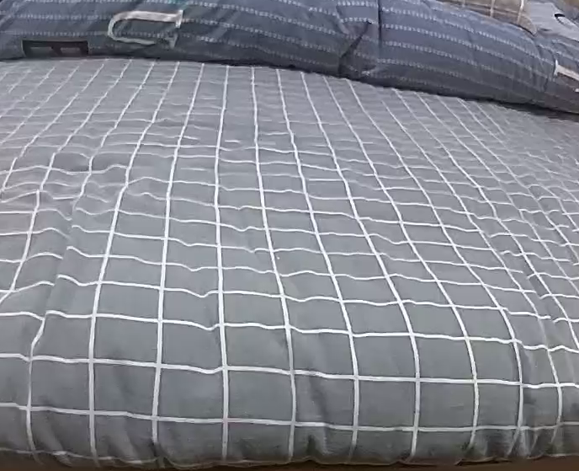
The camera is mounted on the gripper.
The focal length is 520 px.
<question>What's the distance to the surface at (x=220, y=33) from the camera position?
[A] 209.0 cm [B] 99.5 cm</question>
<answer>B</answer>
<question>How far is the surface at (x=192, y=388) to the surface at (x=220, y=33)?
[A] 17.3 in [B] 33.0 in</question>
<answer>B</answer>
